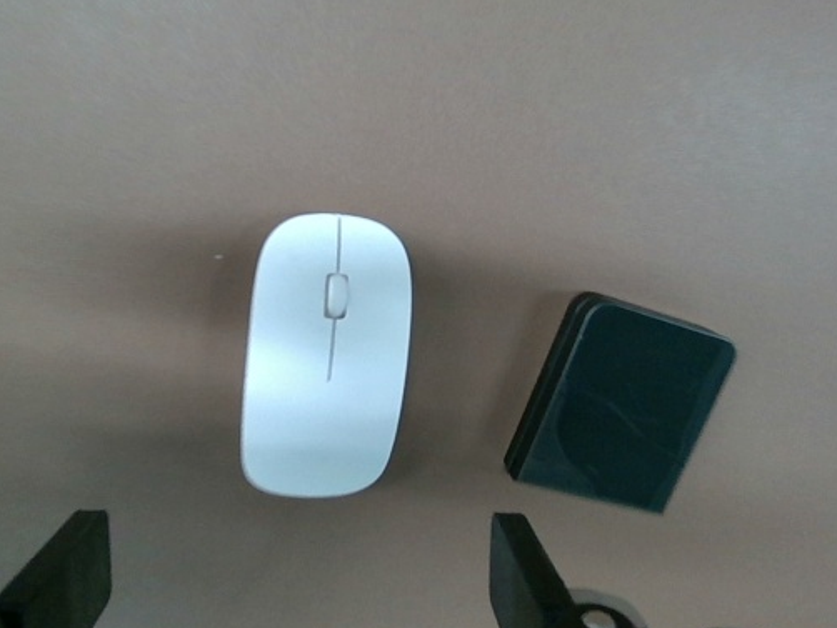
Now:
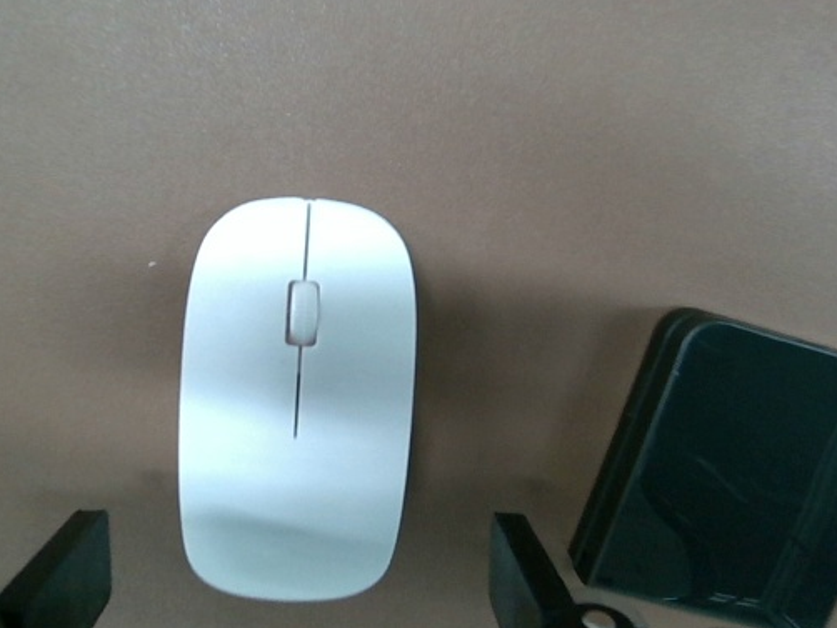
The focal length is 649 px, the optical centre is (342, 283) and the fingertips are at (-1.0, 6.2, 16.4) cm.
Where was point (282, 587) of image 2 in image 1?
[308, 487]
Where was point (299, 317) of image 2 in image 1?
[334, 299]
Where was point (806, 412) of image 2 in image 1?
[663, 362]
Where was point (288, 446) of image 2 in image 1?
[323, 388]
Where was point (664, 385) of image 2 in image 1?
[572, 345]
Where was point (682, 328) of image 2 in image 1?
[586, 306]
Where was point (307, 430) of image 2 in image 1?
[337, 377]
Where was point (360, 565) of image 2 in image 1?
[364, 471]
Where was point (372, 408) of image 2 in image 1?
[382, 362]
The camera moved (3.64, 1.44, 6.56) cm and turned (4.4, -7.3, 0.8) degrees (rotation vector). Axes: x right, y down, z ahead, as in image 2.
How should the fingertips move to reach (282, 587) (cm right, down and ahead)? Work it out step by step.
Same point in image 1: (308, 487)
Lens distortion: small
Corrected for the turn = (308, 487) rotated by (-4.4, 7.3, -0.8) degrees = (394, 544)
Shift in x = 394 - 282 = 112 px
Pixels from centre = 394 - 342 = 52 px
Depth = (focal length × move right - pixels from centre × move ahead) / shift = (649 × 3.64 - 52 × 6.56) / 112 = (2362.36 - 341.12) / 112 = 2021.24 / 112 = 18.0 cm
Right of the camera = (x - centre x) × depth / focal length = (282 - 342) × 18.0 / 649 = -1.7 cm
Down from the camera = (y - centre y) × depth / focal length = (587 - 283) × 18.0 / 649 = 8.4 cm
Offset = (right, down, depth) - fingertips = (-1.7, 8.4, 18.0) - (-1.0, 6.2, 16.4) = (-0.7, 2.2, 1.6) cm
Between the fingers? no
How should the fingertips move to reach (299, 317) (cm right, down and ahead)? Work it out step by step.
Same point in image 1: (334, 299)
Lens distortion: small
Corrected for the turn = (334, 299) rotated by (-4.4, 7.3, -0.8) degrees = (418, 349)
Shift in x = 418 - 299 = 119 px
Pixels from centre = 418 - 342 = 76 px
Depth = (focal length × move right - pixels from centre × move ahead) / shift = (649 × 3.64 - 76 × 6.56) / 119 = (2362.36 - 498.56) / 119 = 1863.8 / 119 = 15.7 cm
Right of the camera = (x - centre x) × depth / focal length = (299 - 342) × 15.7 / 649 = -1.0 cm
Down from the camera = (y - centre y) × depth / focal length = (317 - 283) × 15.7 / 649 = 0.8 cm
Offset = (right, down, depth) - fingertips = (-1.0, 0.8, 15.7) - (-1.0, 6.2, 16.4) = (0.0, -5.4, -0.7) cm
Between the fingers? no
